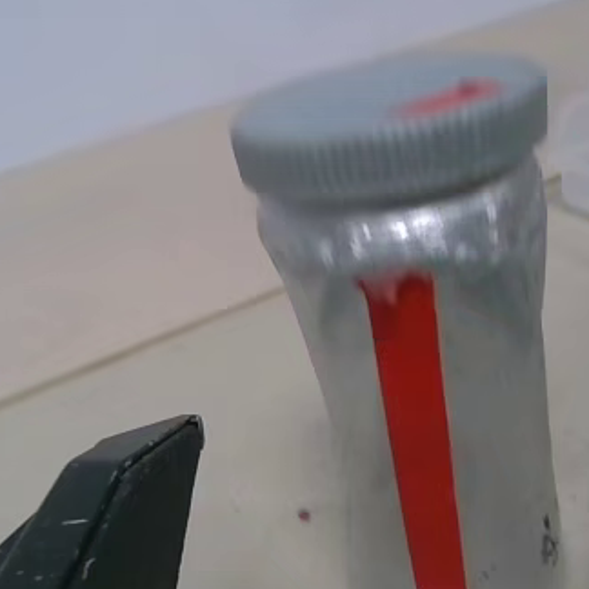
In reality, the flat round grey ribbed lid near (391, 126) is 19 millimeters wide.
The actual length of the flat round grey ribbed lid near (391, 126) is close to 47 millimeters.
